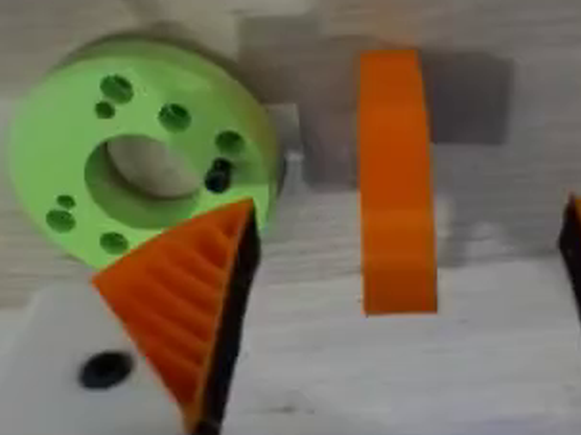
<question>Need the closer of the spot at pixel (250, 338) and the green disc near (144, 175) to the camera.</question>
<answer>green disc near (144, 175)</answer>
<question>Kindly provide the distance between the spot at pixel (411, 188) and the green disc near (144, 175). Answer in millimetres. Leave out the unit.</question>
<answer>118</answer>
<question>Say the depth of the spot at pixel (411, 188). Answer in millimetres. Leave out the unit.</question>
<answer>184</answer>
